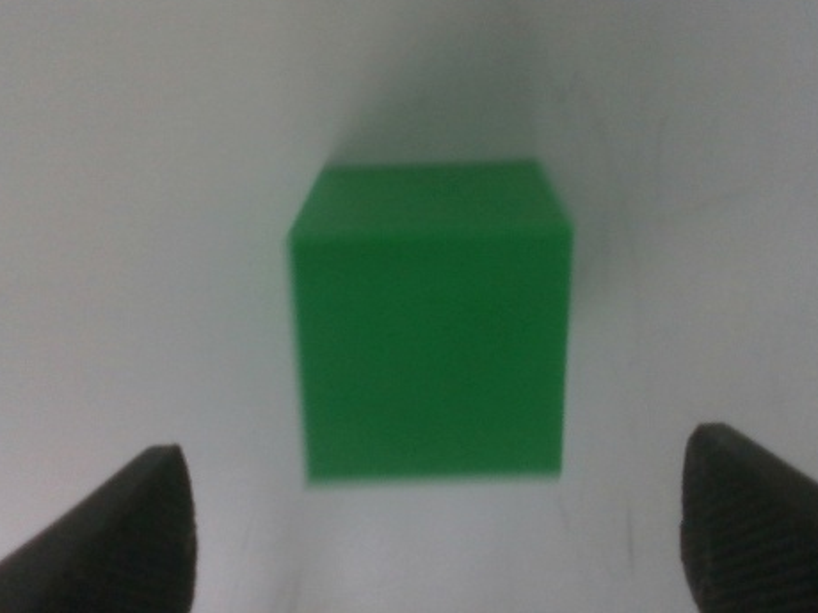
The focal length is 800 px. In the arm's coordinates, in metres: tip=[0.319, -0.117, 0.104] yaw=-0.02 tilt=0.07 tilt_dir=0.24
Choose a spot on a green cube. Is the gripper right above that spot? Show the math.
Green cube: pixel (433, 320)
Spot straight below the gripper: (430, 419)
Error right in the picture: about 0.001 m
Error up in the picture: about 0.019 m
Picture right, in the arm's axes = (cos(yaw), sin(yaw)) = (cos(-0.02), sin(-0.02)) = (1.000, -0.020)
Picture up, in the arm's axes = (-sin(yaw), cos(yaw)) = (0.020, 1.000)
Move = error right * picture right + error up * picture up = 0.001 * (1.000, -0.020) + 0.019 * (0.020, 1.000) = (0.001, 0.019) m
New position = tip + move = (0.319, -0.117) + (0.001, 0.019) = (0.320, -0.098) m
Length of the move = sqrt(0.001^2 + 0.019^2) = 0.019 m
Lined up (within 0.02 m)? 0.019 < 0.02, so yes
